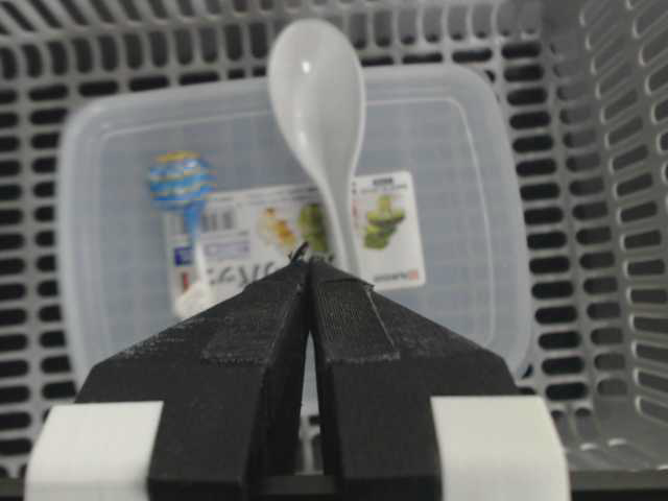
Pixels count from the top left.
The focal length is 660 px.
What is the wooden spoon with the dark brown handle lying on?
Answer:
The spoon is not wooden or brown but smooth and white, and it lies on a clear plastic container.
The chinese spoon located at column 318, row 124 closer than 38 cm to the lens? Answer in JSON.
Answer:
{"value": true}
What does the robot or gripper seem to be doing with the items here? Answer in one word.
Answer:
Grasping
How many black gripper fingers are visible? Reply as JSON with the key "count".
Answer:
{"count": 2}
